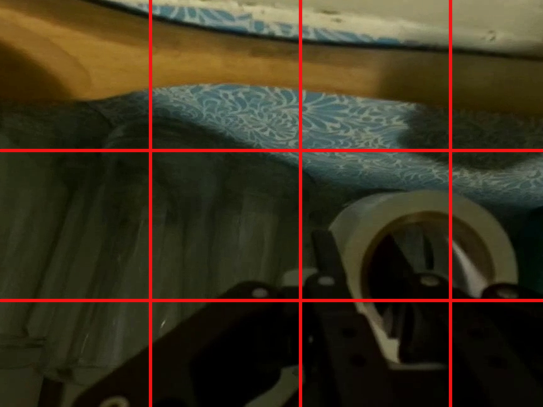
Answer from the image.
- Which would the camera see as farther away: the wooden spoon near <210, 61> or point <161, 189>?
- point <161, 189>
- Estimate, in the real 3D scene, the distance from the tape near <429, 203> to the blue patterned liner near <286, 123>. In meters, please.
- 0.096m
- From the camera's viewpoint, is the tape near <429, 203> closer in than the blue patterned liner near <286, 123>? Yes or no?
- yes
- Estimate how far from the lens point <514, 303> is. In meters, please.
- 0.116m
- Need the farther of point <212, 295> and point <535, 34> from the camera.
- point <212, 295>
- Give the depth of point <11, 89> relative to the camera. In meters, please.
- 0.199m
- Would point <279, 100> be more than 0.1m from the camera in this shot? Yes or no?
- yes
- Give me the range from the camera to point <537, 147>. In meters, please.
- 0.231m
